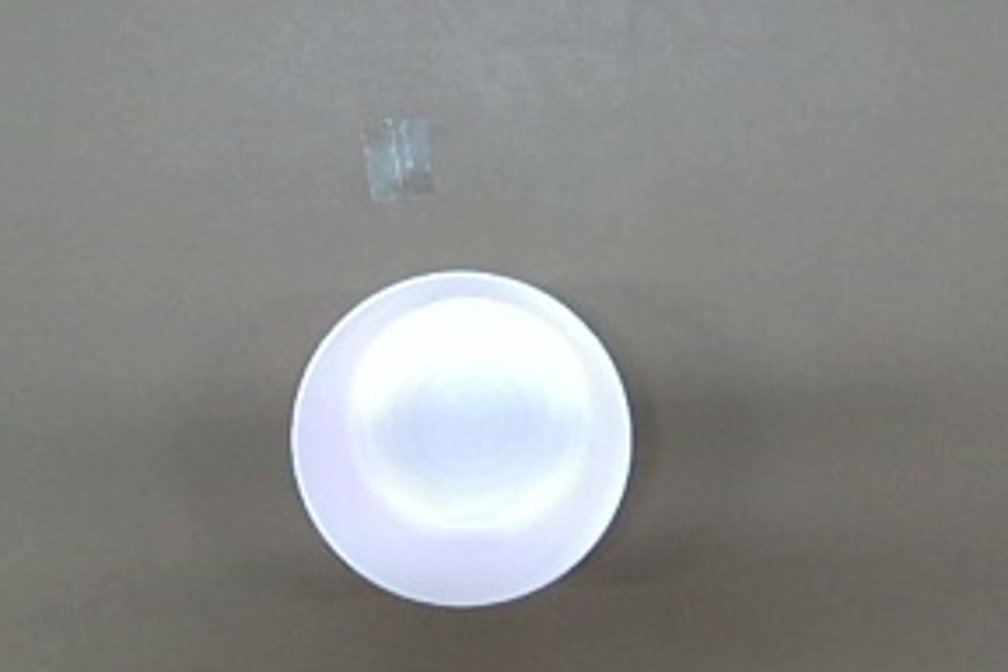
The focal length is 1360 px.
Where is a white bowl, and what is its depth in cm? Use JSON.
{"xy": [460, 414], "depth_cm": 52.1}
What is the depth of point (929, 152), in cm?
52.0
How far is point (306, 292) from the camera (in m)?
0.519
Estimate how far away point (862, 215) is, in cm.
52.1
